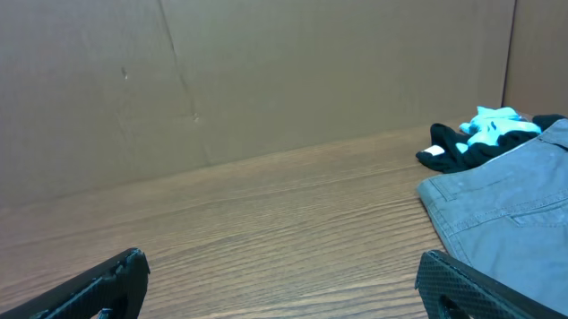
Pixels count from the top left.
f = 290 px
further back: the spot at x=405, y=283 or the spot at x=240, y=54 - The spot at x=240, y=54
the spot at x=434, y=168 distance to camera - 470 mm
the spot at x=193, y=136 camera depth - 605 mm
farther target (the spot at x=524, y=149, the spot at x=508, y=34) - The spot at x=508, y=34
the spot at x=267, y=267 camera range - 344 mm
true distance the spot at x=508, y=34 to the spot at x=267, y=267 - 663 mm
